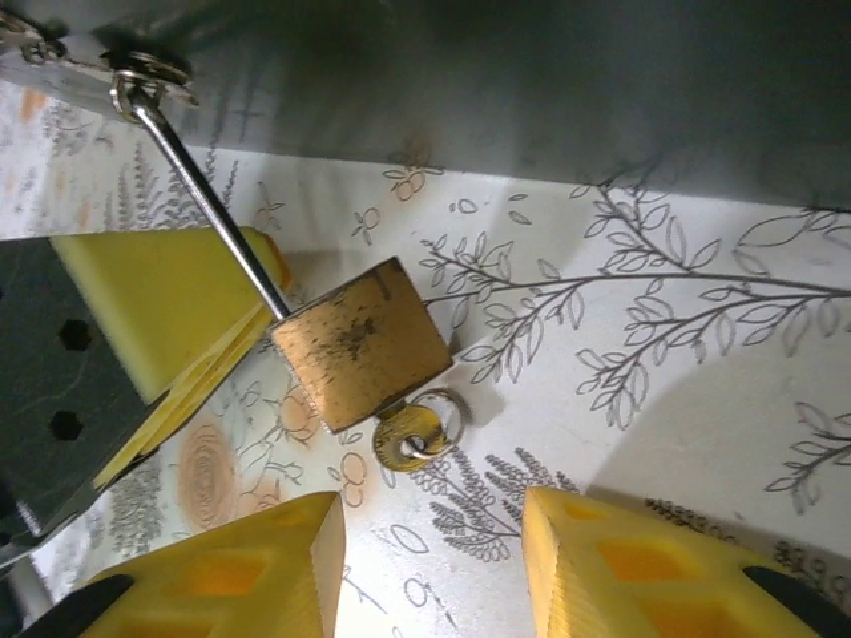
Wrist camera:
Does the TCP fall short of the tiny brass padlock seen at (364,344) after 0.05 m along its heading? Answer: No.
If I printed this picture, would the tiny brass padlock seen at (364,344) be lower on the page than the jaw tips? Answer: No.
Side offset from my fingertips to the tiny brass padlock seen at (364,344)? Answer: 0.013 m to the left.
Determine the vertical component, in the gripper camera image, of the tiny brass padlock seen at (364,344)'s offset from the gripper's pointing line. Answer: 0.025 m up.
